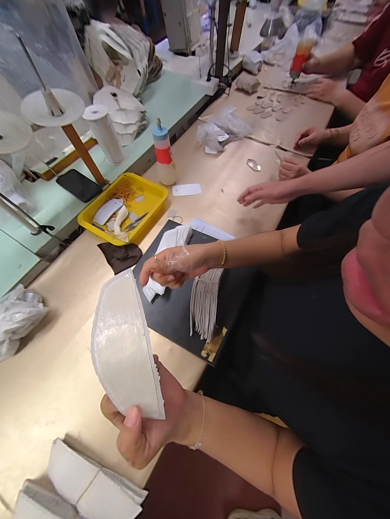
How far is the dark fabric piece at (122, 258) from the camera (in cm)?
53.4
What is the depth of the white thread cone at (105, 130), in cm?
61.1
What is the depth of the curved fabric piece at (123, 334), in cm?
20.7
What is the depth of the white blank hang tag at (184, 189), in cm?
65.6
